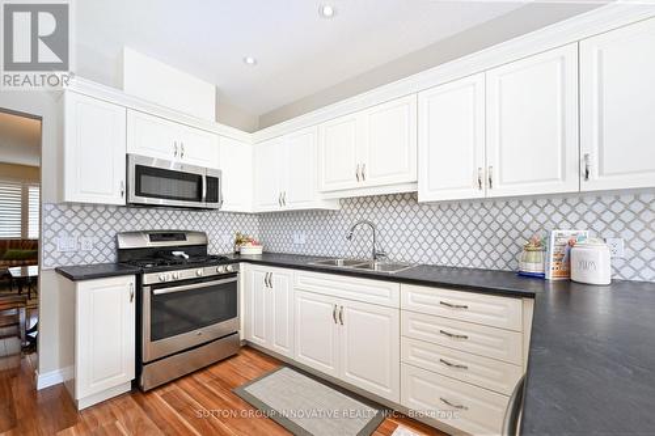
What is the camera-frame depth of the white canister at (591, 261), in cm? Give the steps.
Edges: (591, 238), (591, 284)
True span across the line of sight ~ 25.1 cm
Span in the image = 284 - 238 = 46 px
Focal length ~ 280 px
Distance from the camera = focal length * true span / span in the image = 280 * 25.1 / 46 = 152.8 cm
